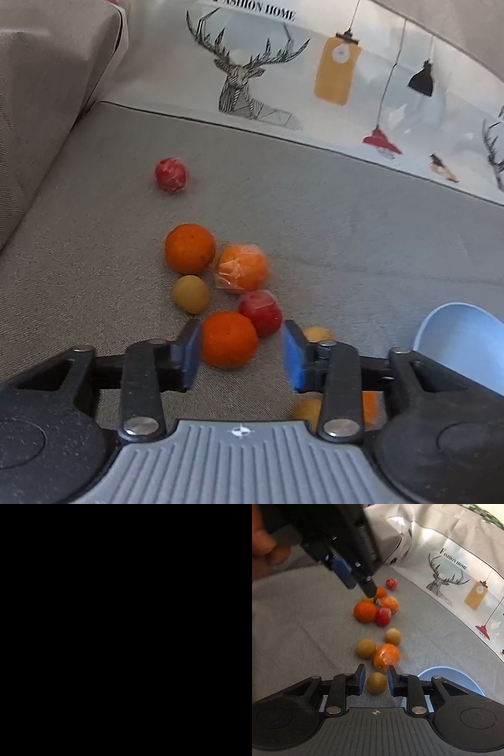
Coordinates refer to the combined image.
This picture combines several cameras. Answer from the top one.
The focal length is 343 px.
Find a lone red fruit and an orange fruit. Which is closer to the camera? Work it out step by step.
Lone red fruit: pixel (172, 175), depth: about 29.7 cm
Orange fruit: pixel (229, 339), depth: about 20.5 cm
Compare the depths: 20.5 < 29.7
Answer: orange fruit
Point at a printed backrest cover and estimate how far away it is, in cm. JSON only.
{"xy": [345, 77], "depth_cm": 49.3}
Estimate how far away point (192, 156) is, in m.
0.360
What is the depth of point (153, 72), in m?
0.444
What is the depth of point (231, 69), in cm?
46.2
